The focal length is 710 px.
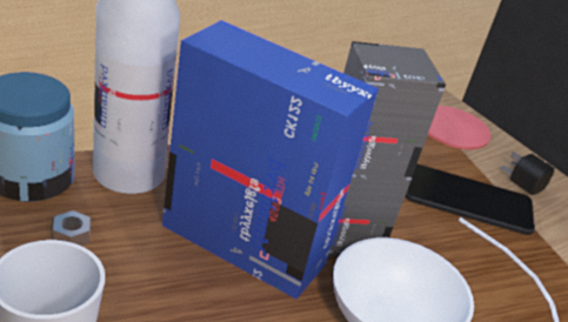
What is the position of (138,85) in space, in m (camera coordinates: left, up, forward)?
(0.136, 0.070, 0.667)

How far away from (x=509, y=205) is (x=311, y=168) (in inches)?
14.09

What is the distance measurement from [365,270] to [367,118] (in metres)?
0.17

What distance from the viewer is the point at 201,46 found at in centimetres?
58.9

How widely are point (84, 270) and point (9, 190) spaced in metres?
0.20

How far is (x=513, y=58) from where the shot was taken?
3.506 feet

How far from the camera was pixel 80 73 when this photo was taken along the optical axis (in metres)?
2.41

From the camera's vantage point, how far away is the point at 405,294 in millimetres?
684

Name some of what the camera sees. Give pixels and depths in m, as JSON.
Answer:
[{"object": "coaster", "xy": [459, 128], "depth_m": 0.972}, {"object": "bowl", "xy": [401, 295], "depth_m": 0.682}, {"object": "box", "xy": [387, 138], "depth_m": 0.636}]

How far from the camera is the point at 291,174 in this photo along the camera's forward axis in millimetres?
595

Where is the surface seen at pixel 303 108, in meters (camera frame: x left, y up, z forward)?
(-0.016, 0.041, 0.559)

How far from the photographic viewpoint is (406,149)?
0.65m

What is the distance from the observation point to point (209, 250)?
0.69 meters

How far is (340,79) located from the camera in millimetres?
587
